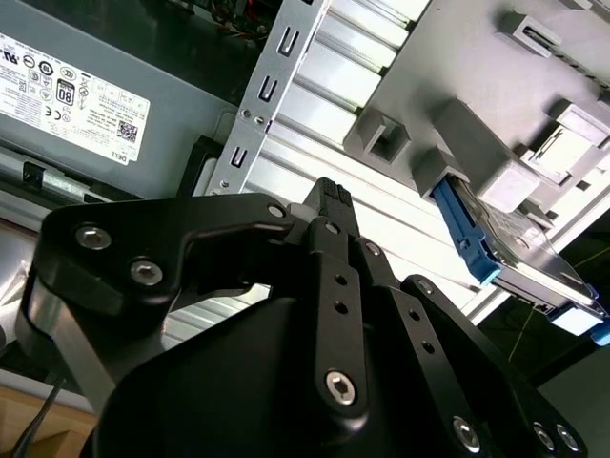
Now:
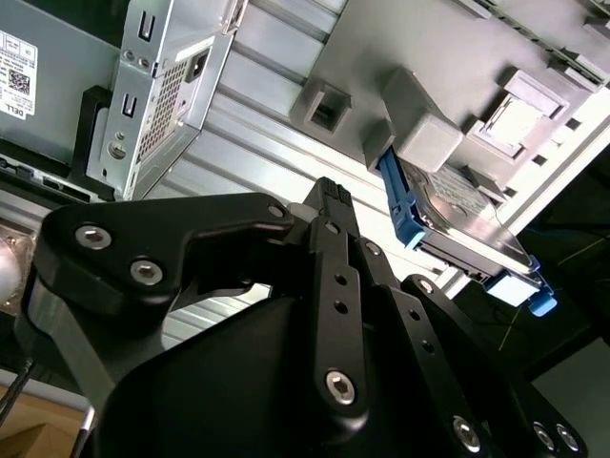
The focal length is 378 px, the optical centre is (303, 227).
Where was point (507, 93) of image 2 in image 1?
[558, 124]
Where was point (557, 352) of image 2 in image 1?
[566, 357]
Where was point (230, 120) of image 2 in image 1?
[284, 147]
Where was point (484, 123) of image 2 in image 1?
[534, 152]
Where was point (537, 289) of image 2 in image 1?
[600, 320]
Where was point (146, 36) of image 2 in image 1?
[266, 97]
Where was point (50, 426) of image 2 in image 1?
[74, 434]
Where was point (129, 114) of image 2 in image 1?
[237, 164]
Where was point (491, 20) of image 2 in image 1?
[549, 58]
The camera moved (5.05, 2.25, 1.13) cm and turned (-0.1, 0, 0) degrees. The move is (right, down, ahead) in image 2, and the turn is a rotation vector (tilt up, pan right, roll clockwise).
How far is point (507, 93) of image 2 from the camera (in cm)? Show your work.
Same point in image 1: (558, 124)
Lens distortion: small
Corrected for the turn = (558, 124) rotated by (0.1, 0, 0) degrees = (558, 123)
Shift in x = 558 - 507 = 51 px
Pixels from centre = 558 - 303 = 255 px
Depth = (focal length * move right - pixels from centre * move ahead) / shift = (378 * 5.05 - 255 * 1.13) / 51 = (1908.9 - 288.15) / 51 = 1620.75 / 51 = 31.8 cm
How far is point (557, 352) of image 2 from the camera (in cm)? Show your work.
Same point in image 1: (566, 357)
Lens distortion: small
Corrected for the turn = (566, 357) rotated by (0.1, 0, 0) degrees = (566, 356)
Shift in x = 566 - 557 = 9 px, too small to triangulate
Depth by eye: about 166.1 cm
